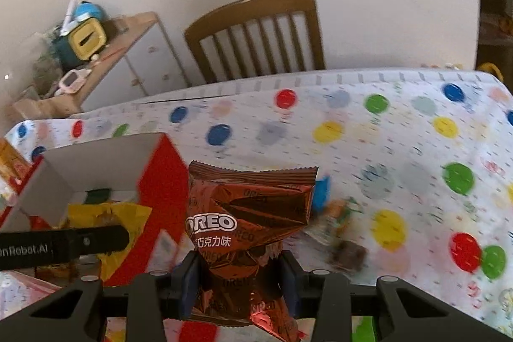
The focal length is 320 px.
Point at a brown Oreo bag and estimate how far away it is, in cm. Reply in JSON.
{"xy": [241, 215], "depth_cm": 12.6}
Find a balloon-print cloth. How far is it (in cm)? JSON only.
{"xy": [467, 209], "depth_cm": 29.0}
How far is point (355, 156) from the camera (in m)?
0.393
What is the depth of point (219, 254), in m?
0.123
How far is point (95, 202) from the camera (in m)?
0.484
